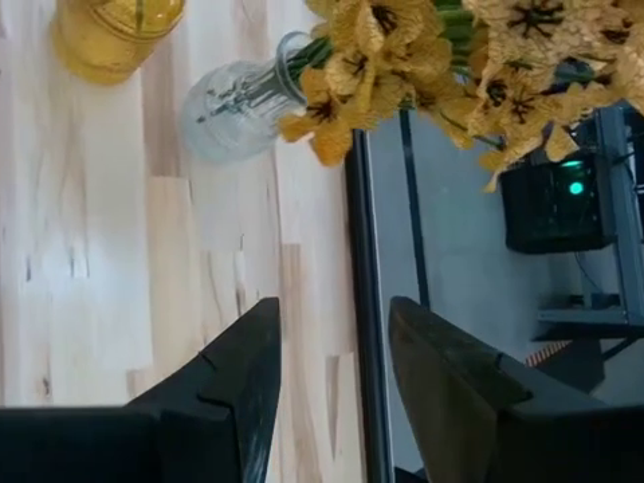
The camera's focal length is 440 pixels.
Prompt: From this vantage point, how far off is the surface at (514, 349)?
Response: 2.555m

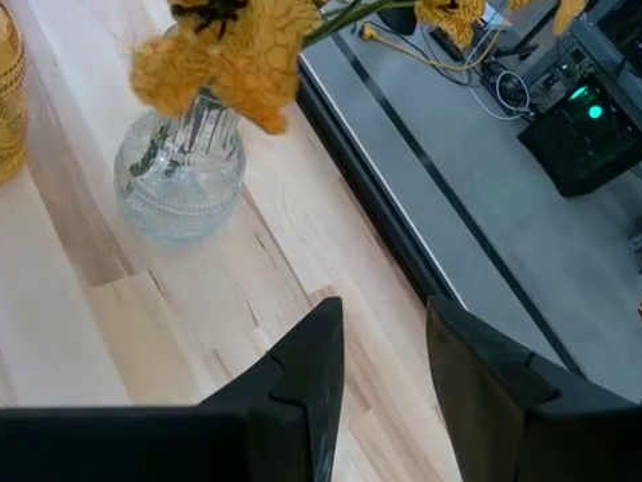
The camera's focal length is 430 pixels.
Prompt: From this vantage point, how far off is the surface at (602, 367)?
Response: 1.785m

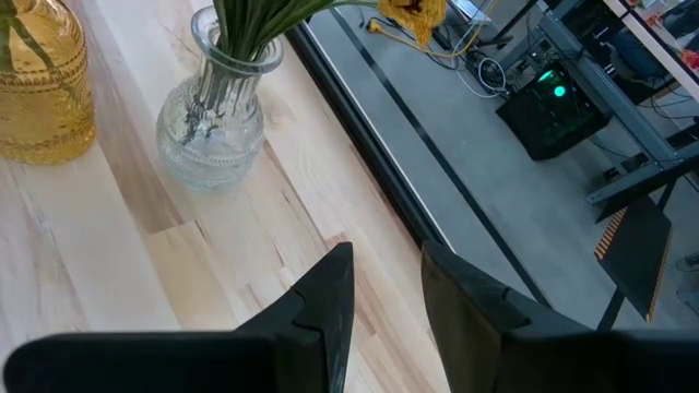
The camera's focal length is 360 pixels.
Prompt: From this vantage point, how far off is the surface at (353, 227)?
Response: 0.343m

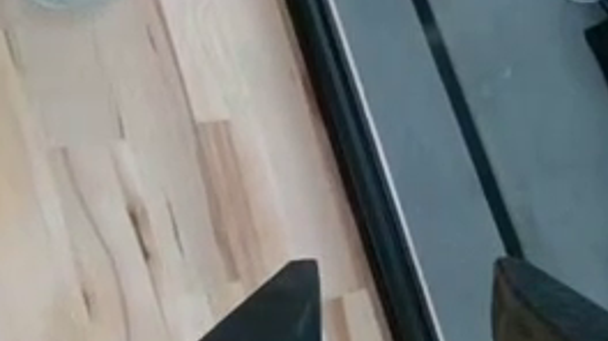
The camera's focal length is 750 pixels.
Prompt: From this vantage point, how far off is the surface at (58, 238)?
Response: 0.355m

